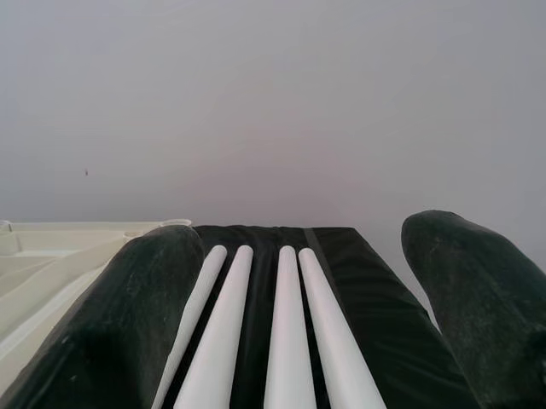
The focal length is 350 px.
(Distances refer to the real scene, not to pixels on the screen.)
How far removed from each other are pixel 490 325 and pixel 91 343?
71 millimetres

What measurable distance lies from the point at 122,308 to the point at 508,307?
6.8 centimetres

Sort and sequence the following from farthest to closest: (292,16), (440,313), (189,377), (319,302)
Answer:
(292,16) → (319,302) → (189,377) → (440,313)

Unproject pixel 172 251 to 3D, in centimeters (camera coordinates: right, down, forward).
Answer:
(-2.4, 1.3, 8.2)

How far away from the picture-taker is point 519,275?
0.207ft

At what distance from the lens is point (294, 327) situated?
32.0cm

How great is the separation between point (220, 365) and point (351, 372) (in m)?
0.101

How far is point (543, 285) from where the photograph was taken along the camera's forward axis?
61 mm

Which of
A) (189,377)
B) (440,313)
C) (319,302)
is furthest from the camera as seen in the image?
(319,302)

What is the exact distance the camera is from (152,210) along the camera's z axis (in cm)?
71.7

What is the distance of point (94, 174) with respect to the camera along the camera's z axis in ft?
2.299

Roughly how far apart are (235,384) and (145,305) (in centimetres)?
24.5

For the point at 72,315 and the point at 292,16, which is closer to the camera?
the point at 72,315

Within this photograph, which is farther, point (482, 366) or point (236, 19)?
point (236, 19)

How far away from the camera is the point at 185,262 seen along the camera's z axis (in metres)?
0.091

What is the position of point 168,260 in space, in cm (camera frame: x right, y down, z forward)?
(-2.4, 1.4, 7.9)

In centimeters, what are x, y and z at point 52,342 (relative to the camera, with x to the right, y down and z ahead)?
(-3.6, 2.4, 5.6)

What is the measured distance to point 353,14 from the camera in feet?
1.968

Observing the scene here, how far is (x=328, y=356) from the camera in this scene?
10.93 inches

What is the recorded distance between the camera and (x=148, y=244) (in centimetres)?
7.6

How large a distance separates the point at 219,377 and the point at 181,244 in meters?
0.208

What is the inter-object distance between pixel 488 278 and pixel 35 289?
49.3 cm

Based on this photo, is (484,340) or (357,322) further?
(357,322)
